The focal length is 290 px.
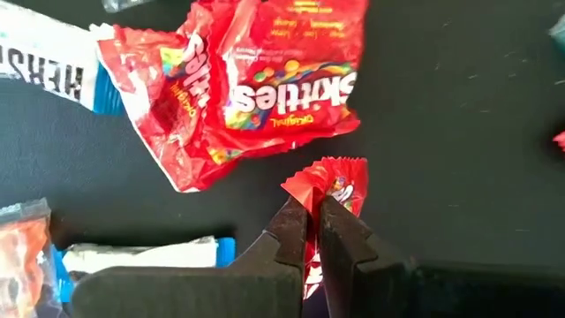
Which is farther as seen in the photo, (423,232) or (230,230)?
(423,232)

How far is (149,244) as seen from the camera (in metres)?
0.156

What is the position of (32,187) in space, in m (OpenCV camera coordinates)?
(-0.122, 0.013, 0.136)

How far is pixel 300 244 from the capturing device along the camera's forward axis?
68mm

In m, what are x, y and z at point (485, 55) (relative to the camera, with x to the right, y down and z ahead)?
(0.108, -0.057, 0.152)

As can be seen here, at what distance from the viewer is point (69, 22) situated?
0.388ft

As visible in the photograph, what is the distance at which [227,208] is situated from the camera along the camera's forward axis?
157mm

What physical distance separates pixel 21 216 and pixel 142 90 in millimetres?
90

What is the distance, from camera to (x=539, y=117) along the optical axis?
0.170 meters

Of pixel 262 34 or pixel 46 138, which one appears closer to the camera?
pixel 262 34

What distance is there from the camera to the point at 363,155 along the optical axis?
0.524 feet

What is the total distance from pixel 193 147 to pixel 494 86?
0.165m

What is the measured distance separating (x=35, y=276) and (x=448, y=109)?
230 millimetres

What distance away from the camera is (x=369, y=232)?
0.245 ft

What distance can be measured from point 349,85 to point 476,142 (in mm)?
100

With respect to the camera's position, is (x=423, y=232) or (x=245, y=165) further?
(x=423, y=232)

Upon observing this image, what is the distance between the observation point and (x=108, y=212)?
0.146 m
